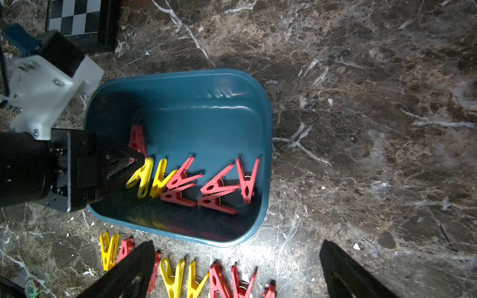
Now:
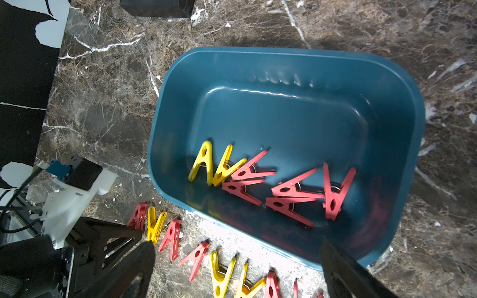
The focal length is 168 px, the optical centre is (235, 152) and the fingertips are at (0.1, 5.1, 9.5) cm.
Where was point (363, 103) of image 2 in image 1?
[254, 104]
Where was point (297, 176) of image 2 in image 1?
[218, 174]
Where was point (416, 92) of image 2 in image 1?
[263, 93]
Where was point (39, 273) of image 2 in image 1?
out of view
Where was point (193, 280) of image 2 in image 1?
[152, 292]
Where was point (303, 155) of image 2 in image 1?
[222, 155]
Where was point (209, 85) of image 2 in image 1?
[136, 109]
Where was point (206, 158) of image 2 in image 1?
[143, 174]
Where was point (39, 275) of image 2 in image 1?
out of view
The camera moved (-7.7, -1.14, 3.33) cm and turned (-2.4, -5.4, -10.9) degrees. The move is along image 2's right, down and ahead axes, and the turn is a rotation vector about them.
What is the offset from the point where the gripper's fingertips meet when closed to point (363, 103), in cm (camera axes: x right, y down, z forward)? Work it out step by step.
Same point in image 1: (254, 104)
Lens distortion: small
With the camera's turn undone = (254, 104) rotated by (2.4, 5.4, 10.9) degrees = (280, 102)
Parallax in x = 280 - 363 = -83 px
Pixels from centre = 280 - 235 = 45 px
Depth = (focal length * move right - pixels from centre * move ahead) / parallax = (168 * (-7.7) - 45 * 3.33) / (-83) = (-1293.6 - 149.85) / (-83) = -1443.45 / (-83) = 17.4 cm
Right of the camera ~ 13.3 cm
Down from the camera ~ -4.8 cm
Offset = (right, down, depth) - fingertips = (13.3, -4.8, 17.4) - (0.1, 5.1, 9.5) = (13.2, -9.9, 7.9) cm
Between the fingers? no
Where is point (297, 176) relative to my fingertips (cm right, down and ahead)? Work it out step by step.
Same point in image 1: (218, 174)
Lens distortion: small
With the camera's turn undone = (218, 174) rotated by (2.4, 5.4, 10.9) degrees = (231, 165)
Parallax in x = 231 - 297 = -66 px
Pixels from centre = 231 - 235 = -4 px
Depth = (focal length * move right - pixels from centre * move ahead) / parallax = (168 * (-7.7) - (-4) * 3.33) / (-66) = (-1293.6 - (-13.32)) / (-66) = -1280.28 / (-66) = 19.4 cm
Right of the camera ~ 7.2 cm
Down from the camera ~ 2.6 cm
Offset = (right, down, depth) - fingertips = (7.2, 2.6, 19.4) - (0.1, 5.1, 9.5) = (7.1, -2.5, 9.9) cm
Between the fingers? no
